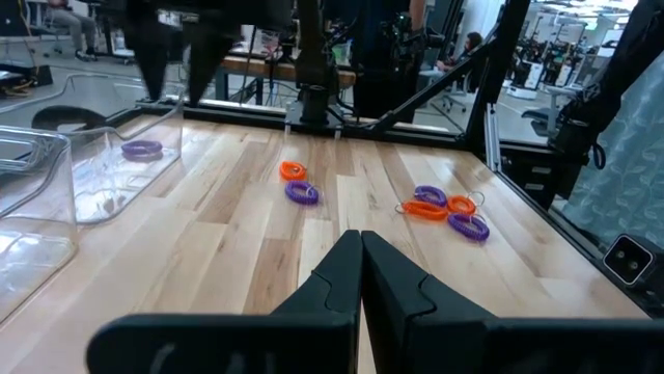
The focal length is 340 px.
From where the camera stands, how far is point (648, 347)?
3.6cm

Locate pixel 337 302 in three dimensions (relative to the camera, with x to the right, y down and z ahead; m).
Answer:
(0.001, 0.021, 0.061)

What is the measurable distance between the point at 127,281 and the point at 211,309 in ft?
0.275

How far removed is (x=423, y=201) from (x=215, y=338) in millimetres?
487

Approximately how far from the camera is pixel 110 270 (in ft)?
0.985

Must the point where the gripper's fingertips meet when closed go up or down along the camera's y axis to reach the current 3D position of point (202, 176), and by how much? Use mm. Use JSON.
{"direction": "up", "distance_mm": 40}

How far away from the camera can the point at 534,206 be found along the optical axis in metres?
0.533

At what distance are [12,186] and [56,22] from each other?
4820 mm

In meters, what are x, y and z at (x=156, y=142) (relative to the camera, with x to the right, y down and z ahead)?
(-0.245, -0.065, 0.459)

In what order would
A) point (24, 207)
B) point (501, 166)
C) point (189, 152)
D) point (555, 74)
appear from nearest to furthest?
point (24, 207), point (189, 152), point (501, 166), point (555, 74)

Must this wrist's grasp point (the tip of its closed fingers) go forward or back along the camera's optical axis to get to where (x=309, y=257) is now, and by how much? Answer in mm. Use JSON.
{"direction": "forward", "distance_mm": 243}

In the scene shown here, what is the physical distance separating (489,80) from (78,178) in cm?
73.9

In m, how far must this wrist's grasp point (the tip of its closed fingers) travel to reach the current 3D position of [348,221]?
0.319

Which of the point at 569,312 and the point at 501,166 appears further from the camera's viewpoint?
the point at 501,166

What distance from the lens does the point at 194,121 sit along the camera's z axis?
706 mm

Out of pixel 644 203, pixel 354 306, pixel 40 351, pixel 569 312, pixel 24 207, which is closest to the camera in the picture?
pixel 354 306

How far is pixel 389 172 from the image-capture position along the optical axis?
1.933 feet

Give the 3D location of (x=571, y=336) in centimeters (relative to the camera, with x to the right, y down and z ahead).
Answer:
(2.5, 1.6, 3.6)

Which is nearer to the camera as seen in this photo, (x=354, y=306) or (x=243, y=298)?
(x=354, y=306)

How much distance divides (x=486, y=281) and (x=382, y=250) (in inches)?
12.33

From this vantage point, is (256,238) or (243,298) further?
(256,238)

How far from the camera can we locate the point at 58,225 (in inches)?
12.41

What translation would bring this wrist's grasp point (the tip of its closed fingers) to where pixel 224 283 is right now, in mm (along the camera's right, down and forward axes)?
(-110, 65, 194)

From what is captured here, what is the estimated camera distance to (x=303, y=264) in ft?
1.118

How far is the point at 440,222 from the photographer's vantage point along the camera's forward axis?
0.455 m

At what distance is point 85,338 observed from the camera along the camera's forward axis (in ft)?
0.785

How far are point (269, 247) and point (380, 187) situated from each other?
0.762 feet
